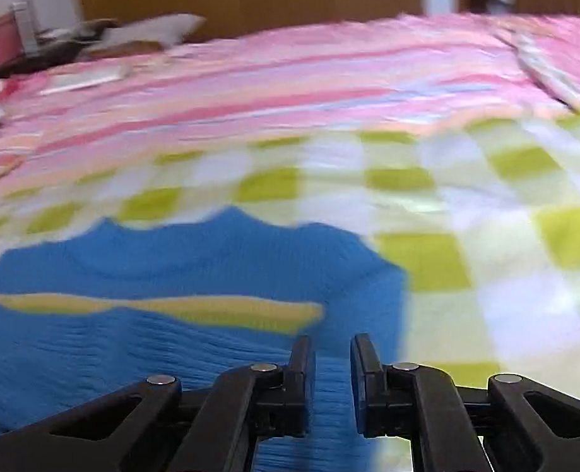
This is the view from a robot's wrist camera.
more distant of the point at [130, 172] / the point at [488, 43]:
The point at [488, 43]
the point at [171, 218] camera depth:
39 cm
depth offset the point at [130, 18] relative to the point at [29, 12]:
78 cm
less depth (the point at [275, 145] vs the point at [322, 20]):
The point at [275, 145]
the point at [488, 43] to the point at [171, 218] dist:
68 cm
